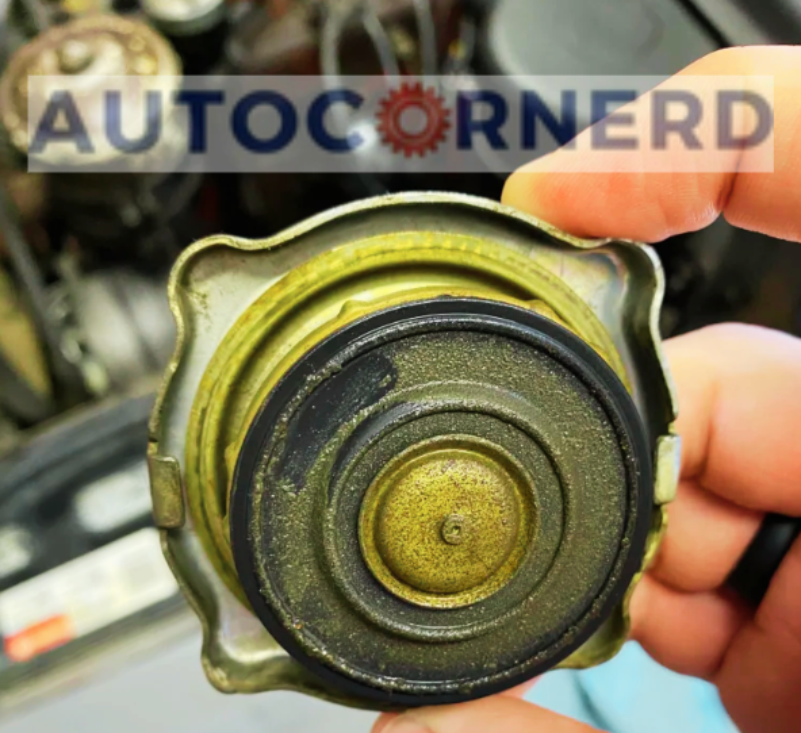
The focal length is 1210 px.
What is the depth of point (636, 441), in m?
0.128
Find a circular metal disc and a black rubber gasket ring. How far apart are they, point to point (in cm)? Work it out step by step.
Circular metal disc: at (441, 501), depth ≈ 12.4 cm
Black rubber gasket ring: at (384, 322), depth ≈ 12.0 cm
Offset across the image ≈ 1.9 cm
Depth offset = 12.4 - 12.0 = 0.4 cm
Straight-line distance = √(offset across the image² + depth offset²) = √(1.9² + 0.4²) = 1.9 cm
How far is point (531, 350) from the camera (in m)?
0.124
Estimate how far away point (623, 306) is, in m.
0.139
